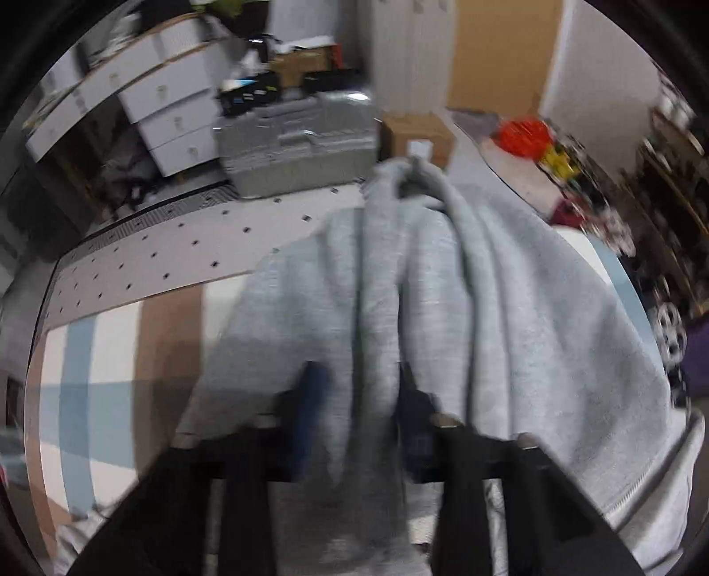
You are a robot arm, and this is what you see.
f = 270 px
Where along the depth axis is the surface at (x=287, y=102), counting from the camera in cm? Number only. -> 47.8
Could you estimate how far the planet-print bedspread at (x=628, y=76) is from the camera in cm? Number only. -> no planet-print bedspread in this image
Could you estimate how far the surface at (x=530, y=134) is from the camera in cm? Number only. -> 76.4
